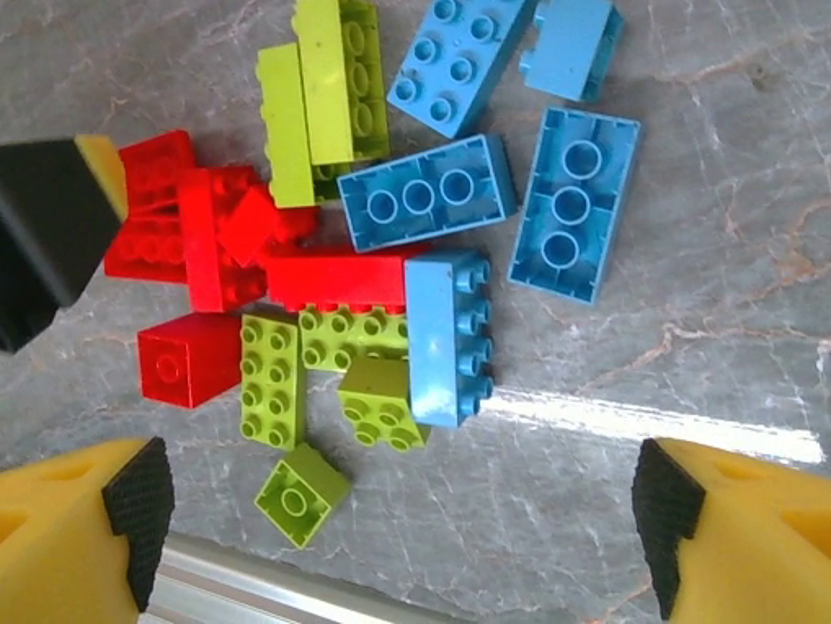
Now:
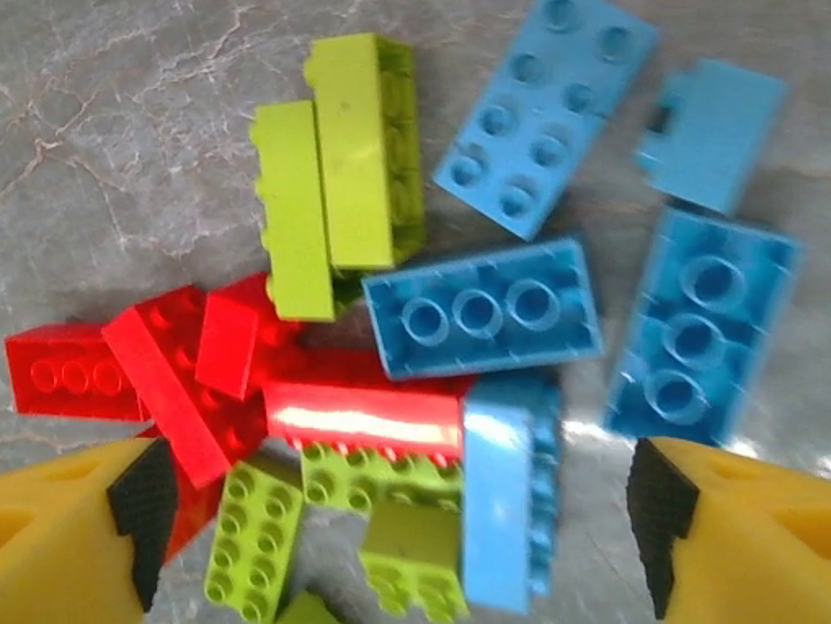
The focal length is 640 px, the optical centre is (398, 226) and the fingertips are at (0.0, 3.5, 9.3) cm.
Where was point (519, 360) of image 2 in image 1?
[448, 231]
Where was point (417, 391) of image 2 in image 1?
[374, 257]
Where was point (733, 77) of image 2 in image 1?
[578, 1]
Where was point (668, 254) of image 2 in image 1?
[549, 140]
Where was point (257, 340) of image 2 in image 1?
[262, 226]
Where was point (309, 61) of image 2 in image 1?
[295, 15]
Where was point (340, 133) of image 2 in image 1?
[315, 64]
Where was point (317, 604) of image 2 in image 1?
[317, 456]
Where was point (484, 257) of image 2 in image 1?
[421, 153]
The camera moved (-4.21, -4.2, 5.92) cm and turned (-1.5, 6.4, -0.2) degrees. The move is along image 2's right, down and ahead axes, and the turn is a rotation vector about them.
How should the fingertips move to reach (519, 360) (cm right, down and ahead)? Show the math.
Same point in image 1: (448, 231)
Lens distortion: small
With the camera's turn undone = (448, 231) rotated by (1.5, -6.4, 0.2) degrees = (376, 214)
Disparity in y = 214 - 360 = -146 px
Pixels from centre = 214 - 226 = -12 px
Depth = (focal length · move down - pixels from centre · move ahead) / disparity = (640 · (-4.2) - (-12) · 5.92) / (-146) = (-2688 - (-71.04)) / (-146) = -2616.96 / (-146) = 17.9 cm
Right of the camera = (x - centre x) · depth / focal length = (519 - 398) · 17.9 / 640 = 3.4 cm
Down from the camera = (y - centre y) · depth / focal length = (360 - 226) · 17.9 / 640 = 3.7 cm
From the fingertips = (right, down, depth) - fingertips = (3.4, 3.7, 17.9) - (0.0, 3.5, 9.3) = (3.4, 0.2, 8.6) cm
If I closed now, would that point be between the fingertips? no
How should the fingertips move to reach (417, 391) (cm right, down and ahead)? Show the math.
Same point in image 1: (374, 257)
Lens distortion: small
With the camera's turn undone = (374, 257) rotated by (1.5, -6.4, 0.2) degrees = (302, 240)
Disparity in y = 240 - 391 = -151 px
Pixels from centre = 240 - 226 = 14 px
Depth = (focal length · move down - pixels from centre · move ahead) / disparity = (640 · (-4.2) - 14 · 5.92) / (-151) = (-2688 - 82.88) / (-151) = -2770.88 / (-151) = 18.4 cm
Right of the camera = (x - centre x) · depth / focal length = (417 - 398) · 18.4 / 640 = 0.5 cm
Down from the camera = (y - centre y) · depth / focal length = (391 - 226) · 18.4 / 640 = 4.7 cm
From the fingertips = (right, down, depth) - fingertips = (0.5, 4.7, 18.4) - (0.0, 3.5, 9.3) = (0.5, 1.2, 9.1) cm
If I closed now, would that point be between the fingertips? no
